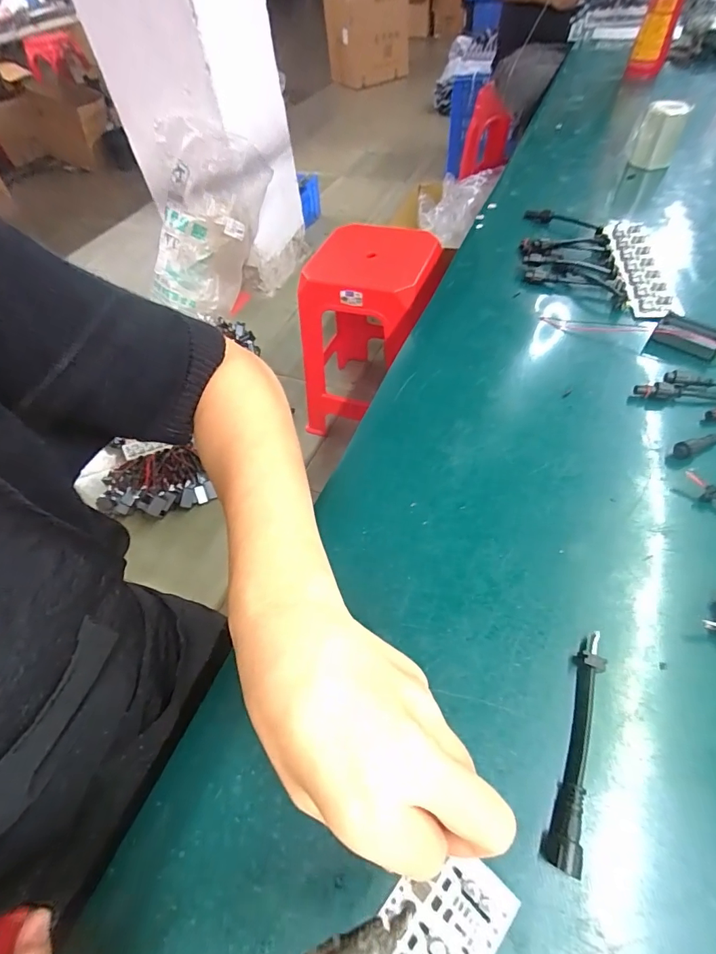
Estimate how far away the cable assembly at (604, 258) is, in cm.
47.2
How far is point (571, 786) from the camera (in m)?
0.211
